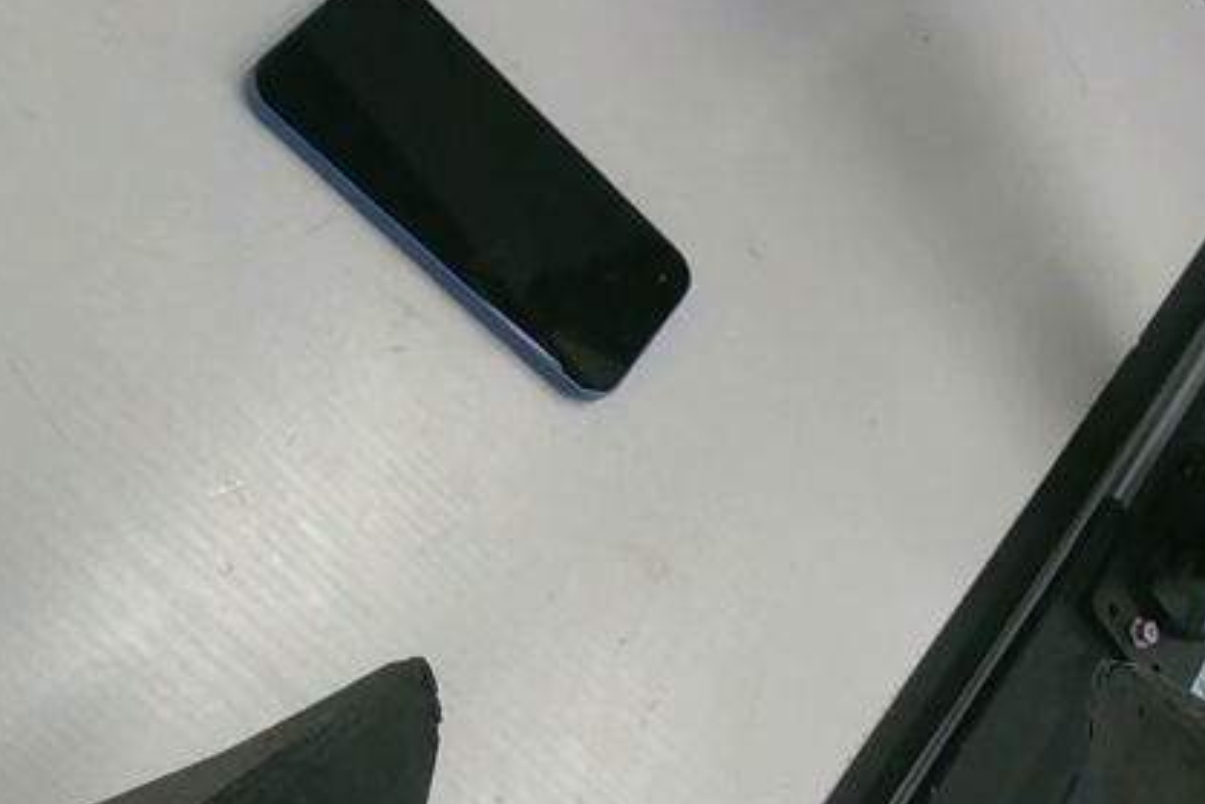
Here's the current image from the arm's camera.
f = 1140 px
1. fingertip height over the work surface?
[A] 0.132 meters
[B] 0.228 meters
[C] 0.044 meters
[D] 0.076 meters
[B]
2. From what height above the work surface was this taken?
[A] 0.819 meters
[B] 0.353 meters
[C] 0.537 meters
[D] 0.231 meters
[B]
